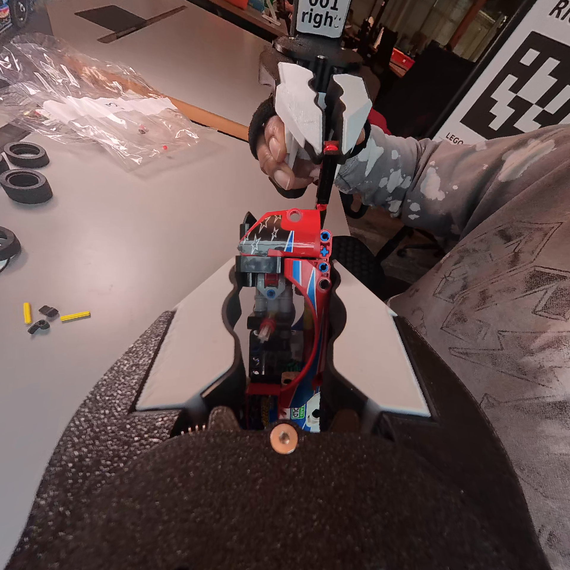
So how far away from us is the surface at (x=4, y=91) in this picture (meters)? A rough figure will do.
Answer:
Approx. 0.38 meters.
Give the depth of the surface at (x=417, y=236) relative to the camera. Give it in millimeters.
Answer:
Approx. 2146 millimeters.
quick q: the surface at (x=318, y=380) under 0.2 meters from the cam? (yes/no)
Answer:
Yes.
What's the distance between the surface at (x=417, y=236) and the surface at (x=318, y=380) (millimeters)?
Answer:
Approx. 2395 millimeters.
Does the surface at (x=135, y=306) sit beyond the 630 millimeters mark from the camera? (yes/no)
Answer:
No.
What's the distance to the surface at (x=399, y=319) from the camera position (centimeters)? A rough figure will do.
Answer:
Approx. 9 centimeters.
